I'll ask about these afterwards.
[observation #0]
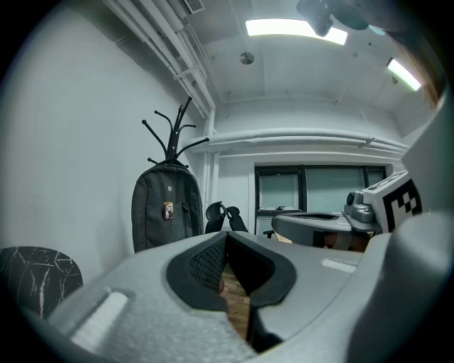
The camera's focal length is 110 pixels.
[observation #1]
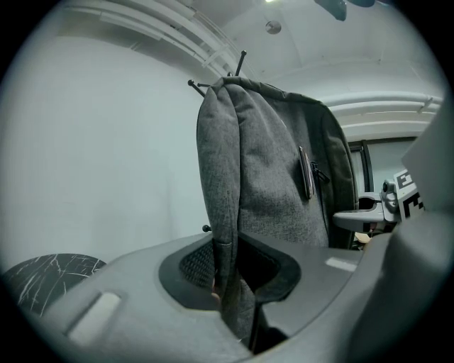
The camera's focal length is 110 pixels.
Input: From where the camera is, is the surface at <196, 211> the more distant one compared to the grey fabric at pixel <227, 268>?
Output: yes
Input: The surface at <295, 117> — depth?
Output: 0.2 metres
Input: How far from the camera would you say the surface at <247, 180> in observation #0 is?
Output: 1.8 metres
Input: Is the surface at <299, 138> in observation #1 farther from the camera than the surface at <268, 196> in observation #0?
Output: no
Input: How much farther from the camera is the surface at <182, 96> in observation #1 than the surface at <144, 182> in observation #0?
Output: 0.6 metres
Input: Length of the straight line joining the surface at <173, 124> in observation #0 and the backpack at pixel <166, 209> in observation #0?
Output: 1.5 metres
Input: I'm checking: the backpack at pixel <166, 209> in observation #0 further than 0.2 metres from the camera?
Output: yes
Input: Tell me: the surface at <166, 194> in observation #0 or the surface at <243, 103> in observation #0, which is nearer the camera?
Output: the surface at <166, 194> in observation #0
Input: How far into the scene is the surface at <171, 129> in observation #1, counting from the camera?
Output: 0.9 metres
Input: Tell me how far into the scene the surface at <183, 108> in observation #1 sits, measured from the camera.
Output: 1.0 metres
